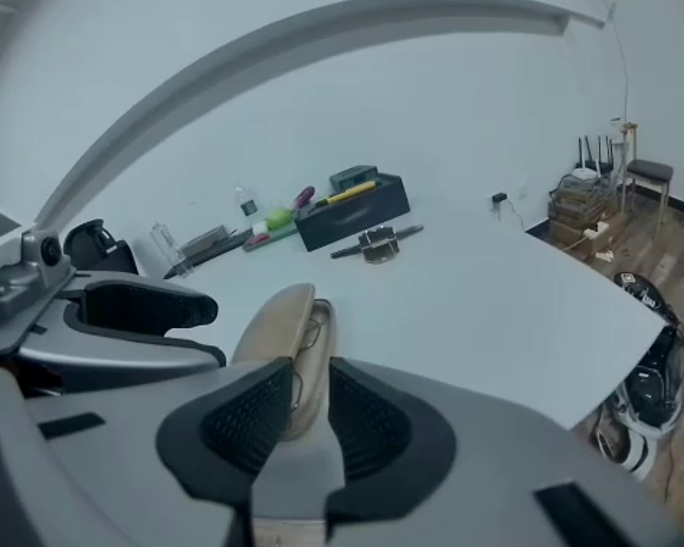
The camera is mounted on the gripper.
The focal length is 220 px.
What's the range from the camera to the surface at 366,251 in mm? Roughly is fine.
352 millimeters or so.
what depth is the surface at 167,85 at
Report lengths in mm. Roughly is fine.
The depth is 489 millimeters.
Verify: the surface at 179,228 has smaller depth from the camera than the surface at 416,281. Answer yes or no.
No
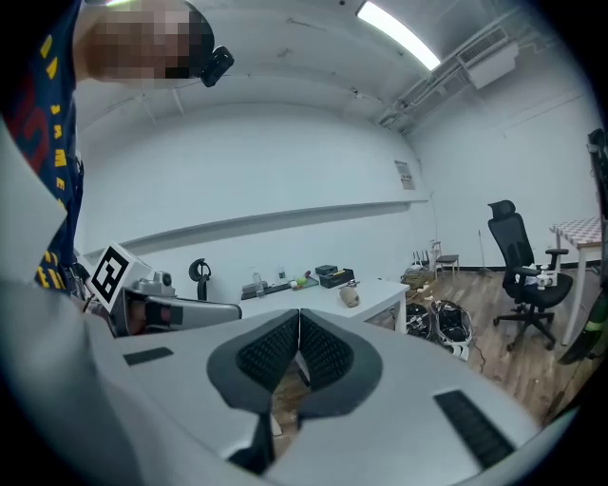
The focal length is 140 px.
What's the range from the camera to the surface at 435,229 in mm? Roughly is fine.
2202 millimeters or so.
what depth is the surface at 202,281 at
Report lengths in mm. Roughly is fine.
The depth is 897 millimeters.
Verify: the surface at 239,282 has smaller depth from the camera than the case at 351,296. Answer yes or no.
No
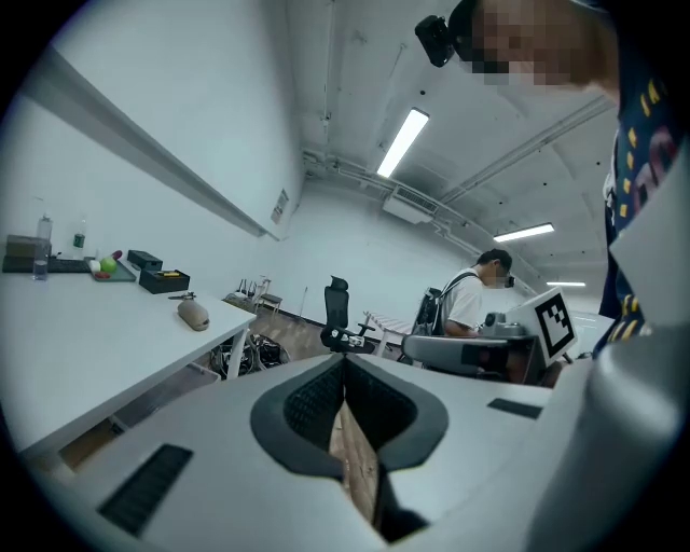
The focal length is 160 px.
What's the range from the camera to the surface at 303,344 in mm? Roughly is fine.
2215 millimeters or so.
what depth is the case at 194,314 at
Report lengths in mm. Roughly is fine.
The depth is 460 millimeters.
Verify: the surface at 247,239 has smaller depth from the camera than the surface at 326,240. Answer yes or no.
Yes
